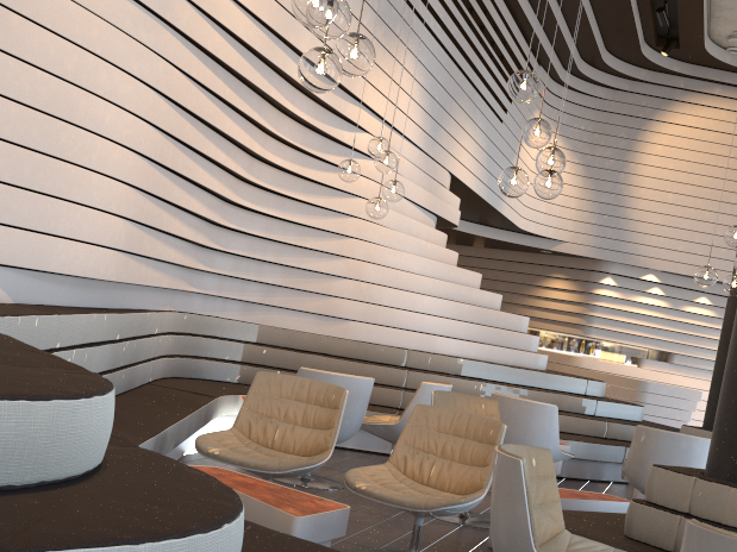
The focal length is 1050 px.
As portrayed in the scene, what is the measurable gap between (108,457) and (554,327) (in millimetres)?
15950

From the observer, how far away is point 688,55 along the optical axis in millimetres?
16169

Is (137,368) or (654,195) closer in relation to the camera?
(137,368)

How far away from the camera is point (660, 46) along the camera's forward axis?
1606 centimetres

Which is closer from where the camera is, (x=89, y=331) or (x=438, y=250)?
(x=89, y=331)

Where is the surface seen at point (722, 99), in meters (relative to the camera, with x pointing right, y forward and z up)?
(5.63, 16.70, 2.81)

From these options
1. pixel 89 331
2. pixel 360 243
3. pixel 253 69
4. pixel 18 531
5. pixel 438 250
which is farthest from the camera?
pixel 438 250

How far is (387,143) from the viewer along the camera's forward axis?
7.74m

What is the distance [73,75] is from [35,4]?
412mm

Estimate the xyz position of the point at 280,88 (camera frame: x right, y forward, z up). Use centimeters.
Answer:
(-61, 763, 131)

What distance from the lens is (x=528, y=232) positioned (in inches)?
656

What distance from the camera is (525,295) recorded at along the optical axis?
18.3 meters

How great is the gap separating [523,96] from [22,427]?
3984mm

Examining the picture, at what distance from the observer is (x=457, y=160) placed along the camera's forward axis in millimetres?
12050

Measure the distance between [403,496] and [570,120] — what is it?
12934 mm

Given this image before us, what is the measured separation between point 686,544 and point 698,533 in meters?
0.08

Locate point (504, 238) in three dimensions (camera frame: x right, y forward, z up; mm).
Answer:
(2181, 16849, 597)

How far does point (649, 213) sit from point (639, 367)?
2765 millimetres

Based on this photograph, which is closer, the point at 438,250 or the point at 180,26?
the point at 180,26

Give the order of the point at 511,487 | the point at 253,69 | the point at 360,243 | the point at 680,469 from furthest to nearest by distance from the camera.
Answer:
the point at 360,243 > the point at 253,69 > the point at 680,469 > the point at 511,487

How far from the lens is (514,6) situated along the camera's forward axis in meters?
13.3

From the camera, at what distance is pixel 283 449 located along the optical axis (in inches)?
218

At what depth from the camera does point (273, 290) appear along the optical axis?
29.8 feet
